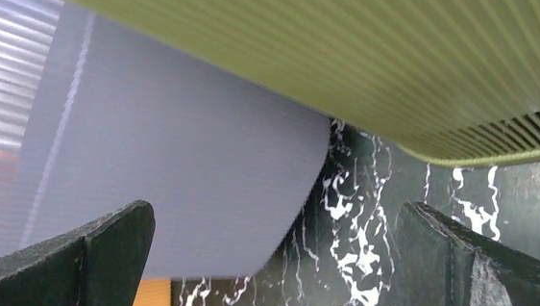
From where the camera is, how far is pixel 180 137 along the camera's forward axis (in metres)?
0.27

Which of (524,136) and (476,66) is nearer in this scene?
(476,66)

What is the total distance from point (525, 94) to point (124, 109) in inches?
8.23

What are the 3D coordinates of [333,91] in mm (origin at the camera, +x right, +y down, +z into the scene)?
(30, -28, 192)

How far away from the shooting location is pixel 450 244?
0.10 m

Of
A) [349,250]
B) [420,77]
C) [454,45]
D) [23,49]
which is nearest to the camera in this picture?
[454,45]

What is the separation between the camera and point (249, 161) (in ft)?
1.03

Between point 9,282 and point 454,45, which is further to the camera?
point 454,45

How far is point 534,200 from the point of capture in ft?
0.92

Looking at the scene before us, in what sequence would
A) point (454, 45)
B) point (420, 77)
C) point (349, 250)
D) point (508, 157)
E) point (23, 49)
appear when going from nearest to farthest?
point (454, 45), point (420, 77), point (23, 49), point (508, 157), point (349, 250)

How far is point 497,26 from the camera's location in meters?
0.14

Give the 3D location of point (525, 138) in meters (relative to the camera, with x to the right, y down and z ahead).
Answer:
(0.157, -0.009, 0.245)

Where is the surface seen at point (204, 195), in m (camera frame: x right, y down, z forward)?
(-0.047, 0.031, 0.304)

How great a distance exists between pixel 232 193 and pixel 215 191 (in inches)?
0.62

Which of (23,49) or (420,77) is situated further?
(23,49)

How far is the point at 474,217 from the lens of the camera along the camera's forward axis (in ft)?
1.01

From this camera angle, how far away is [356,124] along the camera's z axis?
24.0 centimetres

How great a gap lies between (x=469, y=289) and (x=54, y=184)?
0.726 ft

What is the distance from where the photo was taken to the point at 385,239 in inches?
14.02

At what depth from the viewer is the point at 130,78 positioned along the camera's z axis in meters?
0.24

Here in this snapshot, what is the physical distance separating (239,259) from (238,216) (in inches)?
2.20

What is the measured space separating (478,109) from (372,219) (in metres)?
0.18

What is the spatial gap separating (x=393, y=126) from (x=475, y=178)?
12.0 cm
